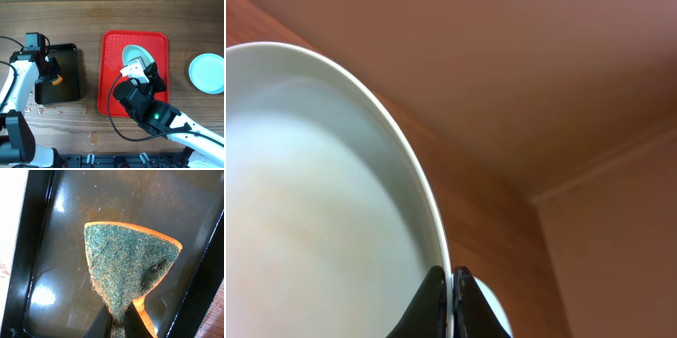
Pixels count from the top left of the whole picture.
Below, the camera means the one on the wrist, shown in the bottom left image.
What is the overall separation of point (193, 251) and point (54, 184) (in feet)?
0.525

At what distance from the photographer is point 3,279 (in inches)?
6.75

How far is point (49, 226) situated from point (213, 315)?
0.232m

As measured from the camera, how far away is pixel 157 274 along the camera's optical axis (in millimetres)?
81

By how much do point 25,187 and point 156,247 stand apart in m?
0.104

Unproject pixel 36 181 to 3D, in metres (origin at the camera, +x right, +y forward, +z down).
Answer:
(-0.060, 0.123, -0.058)

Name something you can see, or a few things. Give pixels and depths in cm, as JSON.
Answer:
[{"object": "sponge", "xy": [128, 267], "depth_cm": 8.0}]

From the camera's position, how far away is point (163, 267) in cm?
8.1

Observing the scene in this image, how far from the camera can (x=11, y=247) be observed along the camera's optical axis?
16.3 cm

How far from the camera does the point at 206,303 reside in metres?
0.146

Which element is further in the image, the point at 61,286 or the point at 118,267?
the point at 61,286

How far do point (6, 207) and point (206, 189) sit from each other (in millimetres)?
202

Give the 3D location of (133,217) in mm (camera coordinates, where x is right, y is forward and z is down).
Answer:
(22, 156, -37)

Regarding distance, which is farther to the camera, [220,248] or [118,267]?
[220,248]

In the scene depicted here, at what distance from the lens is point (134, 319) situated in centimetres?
6.8

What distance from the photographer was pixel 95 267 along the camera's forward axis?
0.084 meters

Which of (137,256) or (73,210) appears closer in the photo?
(137,256)

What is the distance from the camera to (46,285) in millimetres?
168
